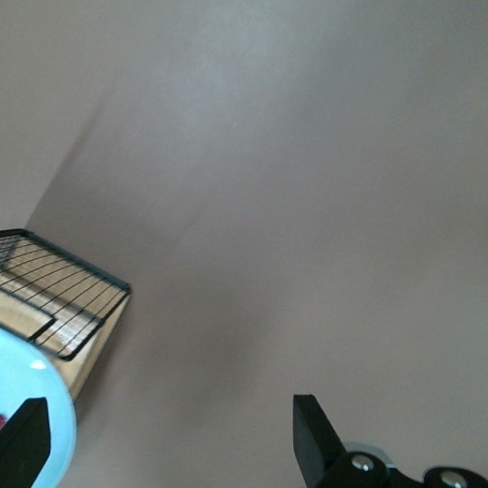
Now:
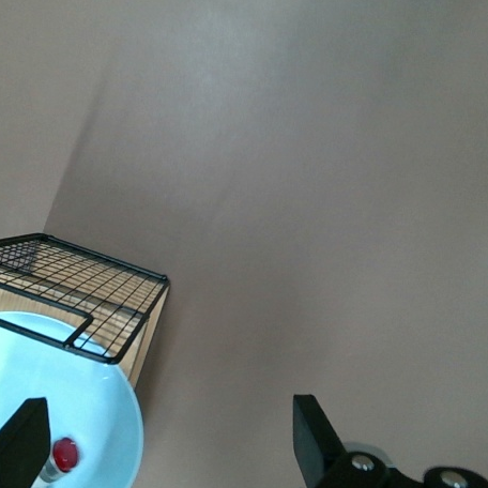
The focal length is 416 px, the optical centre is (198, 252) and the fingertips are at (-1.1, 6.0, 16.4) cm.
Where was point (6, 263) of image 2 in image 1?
out of view
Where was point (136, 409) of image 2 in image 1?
[71, 408]
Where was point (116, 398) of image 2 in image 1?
[57, 398]
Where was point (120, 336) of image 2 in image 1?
[77, 337]
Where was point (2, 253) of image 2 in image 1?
out of view
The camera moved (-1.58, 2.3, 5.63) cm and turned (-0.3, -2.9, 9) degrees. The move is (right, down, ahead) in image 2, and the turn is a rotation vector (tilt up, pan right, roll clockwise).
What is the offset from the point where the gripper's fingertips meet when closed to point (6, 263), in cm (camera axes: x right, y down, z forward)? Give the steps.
In image 1: out of view, so can't triangulate
Depth by eye ≈ 33.9 cm
Right of the camera = (x - centre x) × depth / focal length = (6 - 198) × 33.9 / 416 = -15.6 cm
Down from the camera = (y - centre y) × depth / focal length = (263 - 252) × 33.9 / 416 = 0.9 cm
Offset = (right, down, depth) - fingertips = (-15.6, 0.9, 33.9) - (-1.1, 6.0, 16.4) = (-14.5, -5.1, 17.5) cm
Between the fingers? no
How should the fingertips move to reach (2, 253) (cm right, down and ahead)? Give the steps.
In image 1: out of view, so can't triangulate
Depth by eye ≈ 36.5 cm
Right of the camera = (x - centre x) × depth / focal length = (2 - 198) × 36.5 / 416 = -17.2 cm
Down from the camera = (y - centre y) × depth / focal length = (253 - 252) × 36.5 / 416 = 0.1 cm
Offset = (right, down, depth) - fingertips = (-17.2, 0.1, 36.5) - (-1.1, 6.0, 16.4) = (-16.1, -5.9, 20.1) cm
Between the fingers? no
